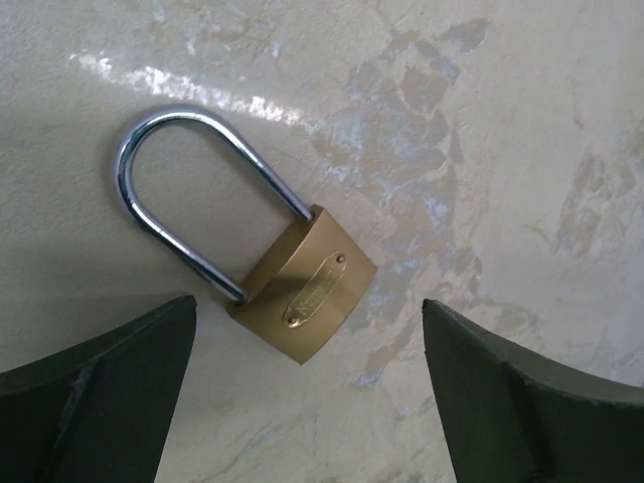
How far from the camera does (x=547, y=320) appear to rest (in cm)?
33.1

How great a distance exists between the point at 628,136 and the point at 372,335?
282 millimetres

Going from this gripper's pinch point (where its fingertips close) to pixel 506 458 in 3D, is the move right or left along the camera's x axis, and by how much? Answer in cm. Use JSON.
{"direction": "right", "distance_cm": 4.5}

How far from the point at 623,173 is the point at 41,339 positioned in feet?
1.361

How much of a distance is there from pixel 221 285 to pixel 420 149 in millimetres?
117

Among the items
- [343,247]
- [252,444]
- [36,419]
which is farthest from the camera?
[252,444]

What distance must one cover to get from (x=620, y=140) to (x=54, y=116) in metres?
0.377

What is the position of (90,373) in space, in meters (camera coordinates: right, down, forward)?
(-0.051, 0.027, 0.082)

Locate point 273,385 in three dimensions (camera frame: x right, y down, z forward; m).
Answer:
(-0.026, 0.067, 0.186)

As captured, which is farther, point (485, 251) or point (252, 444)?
point (485, 251)

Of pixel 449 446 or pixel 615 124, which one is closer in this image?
pixel 449 446

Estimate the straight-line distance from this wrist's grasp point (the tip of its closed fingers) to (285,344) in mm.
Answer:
25

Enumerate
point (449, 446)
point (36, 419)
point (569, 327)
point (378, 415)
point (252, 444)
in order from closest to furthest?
1. point (36, 419)
2. point (449, 446)
3. point (252, 444)
4. point (378, 415)
5. point (569, 327)

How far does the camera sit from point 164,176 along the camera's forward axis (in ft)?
0.440

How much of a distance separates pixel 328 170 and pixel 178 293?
79 millimetres

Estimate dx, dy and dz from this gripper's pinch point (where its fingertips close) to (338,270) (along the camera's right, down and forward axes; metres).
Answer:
(0.012, -0.014, 0.019)

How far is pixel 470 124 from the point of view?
0.693ft

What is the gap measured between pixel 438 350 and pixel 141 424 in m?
0.091

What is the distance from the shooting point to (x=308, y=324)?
0.166m

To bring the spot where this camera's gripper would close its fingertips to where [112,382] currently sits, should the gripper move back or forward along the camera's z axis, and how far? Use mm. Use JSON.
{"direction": "back", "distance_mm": 58}

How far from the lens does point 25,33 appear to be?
10.5cm

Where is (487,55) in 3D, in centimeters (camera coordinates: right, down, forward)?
(8.3, -9.9, 20.4)

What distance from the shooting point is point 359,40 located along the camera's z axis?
0.161 m

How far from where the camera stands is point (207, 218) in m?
0.146

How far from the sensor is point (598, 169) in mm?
306

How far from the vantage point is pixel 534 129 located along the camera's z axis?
24.5 centimetres

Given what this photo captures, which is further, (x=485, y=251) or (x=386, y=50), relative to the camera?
(x=485, y=251)
